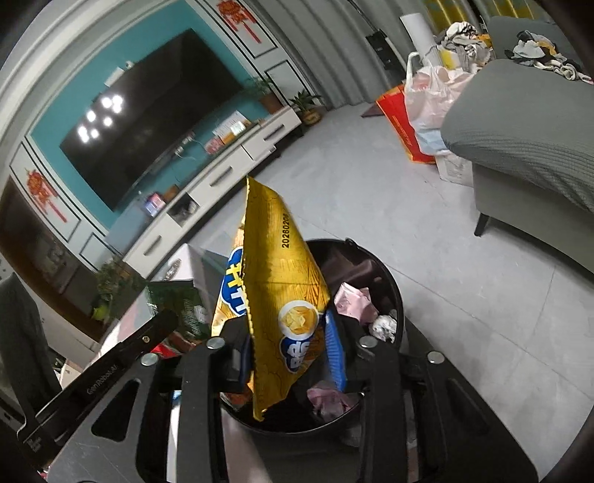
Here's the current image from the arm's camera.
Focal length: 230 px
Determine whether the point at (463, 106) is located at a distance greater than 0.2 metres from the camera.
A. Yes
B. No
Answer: A
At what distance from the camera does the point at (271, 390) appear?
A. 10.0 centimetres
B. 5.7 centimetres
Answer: A
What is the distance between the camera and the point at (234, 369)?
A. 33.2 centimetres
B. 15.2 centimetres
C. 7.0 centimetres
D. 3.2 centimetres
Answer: C
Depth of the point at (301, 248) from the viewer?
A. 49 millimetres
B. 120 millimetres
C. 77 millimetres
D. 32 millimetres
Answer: B
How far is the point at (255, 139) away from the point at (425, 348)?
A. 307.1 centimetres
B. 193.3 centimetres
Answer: B
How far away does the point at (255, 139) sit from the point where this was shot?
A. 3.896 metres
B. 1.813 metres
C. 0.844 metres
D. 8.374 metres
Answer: B
